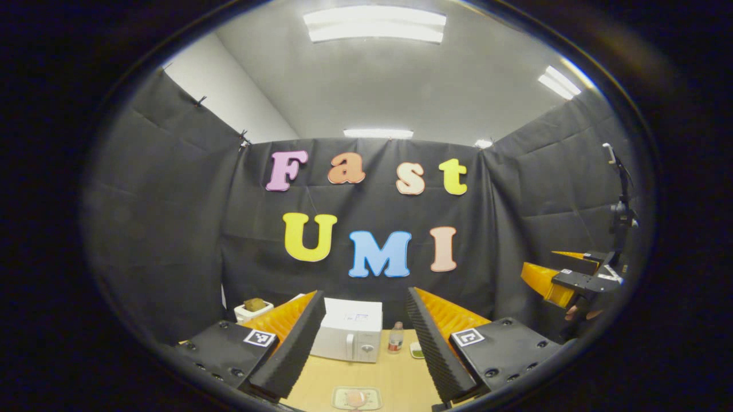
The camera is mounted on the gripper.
1. Does the spot at (425, 238) fall at a range of less than 300 centimeters from the camera?
yep
2. Is the white microwave seen at (350, 337) less than 80 centimeters out from the lens?
yep
3. How far back from the lens is the small bottle seen at (395, 337)? (Unit: cm) A rough figure will do.
57
4. Calculate the distance from the white microwave seen at (350, 337) to the small bottle seen at (395, 337). (Unit: cm) A rough figure will do.
21
5. The spot at (425, 238) is how far from the spot at (257, 231)? (Unit: cm) A rough figure will do.
109
6. Measured from the camera, is the spot at (386, 133) farther than the spot at (414, 82)?
yep
7. I'm checking: the spot at (406, 92) further than 470 centimeters from the camera?
nope
8. How far away from the viewer does the spot at (257, 231) sit? (Unit: cm) A rough figure will do.
105
